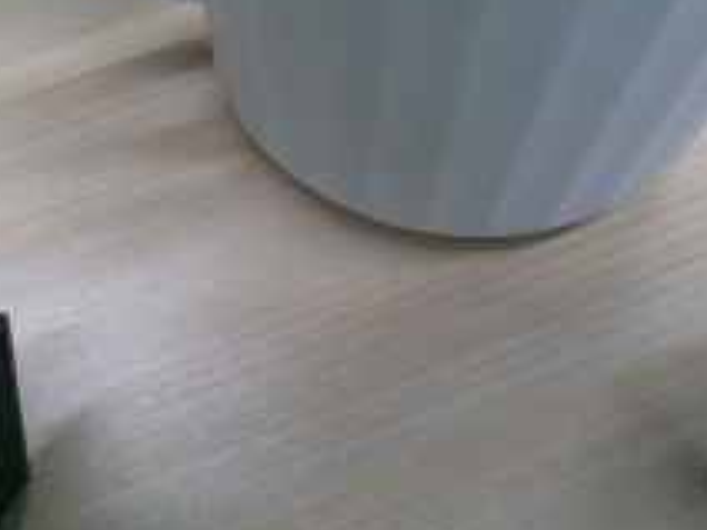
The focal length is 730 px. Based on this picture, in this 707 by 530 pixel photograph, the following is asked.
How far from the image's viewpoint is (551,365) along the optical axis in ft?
0.346

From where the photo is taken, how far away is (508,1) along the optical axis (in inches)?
2.80

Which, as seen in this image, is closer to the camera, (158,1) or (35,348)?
(35,348)

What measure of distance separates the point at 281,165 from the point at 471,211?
0.098 ft

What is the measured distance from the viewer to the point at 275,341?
105mm

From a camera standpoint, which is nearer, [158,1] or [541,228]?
[541,228]

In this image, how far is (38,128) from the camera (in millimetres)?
122

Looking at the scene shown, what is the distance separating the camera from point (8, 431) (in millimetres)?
79

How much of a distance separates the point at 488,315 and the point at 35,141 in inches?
3.16

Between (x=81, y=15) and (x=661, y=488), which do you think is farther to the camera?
(x=81, y=15)

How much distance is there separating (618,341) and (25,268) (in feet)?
0.296

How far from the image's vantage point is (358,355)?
0.105 meters

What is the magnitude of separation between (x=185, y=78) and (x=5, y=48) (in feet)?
0.114

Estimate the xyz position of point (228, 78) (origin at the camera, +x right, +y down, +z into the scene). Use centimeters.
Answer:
(-1.9, -2.8, 11.1)

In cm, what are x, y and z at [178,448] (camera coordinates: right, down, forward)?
(-2.4, 2.5, 9.7)

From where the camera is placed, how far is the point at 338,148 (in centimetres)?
9.8

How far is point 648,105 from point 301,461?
2.43 inches

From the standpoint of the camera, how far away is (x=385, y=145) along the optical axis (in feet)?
0.307

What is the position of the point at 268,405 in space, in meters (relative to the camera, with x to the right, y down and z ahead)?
(-0.012, 0.020, 0.100)

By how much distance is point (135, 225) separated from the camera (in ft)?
0.373

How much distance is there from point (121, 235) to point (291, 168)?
1.14 inches
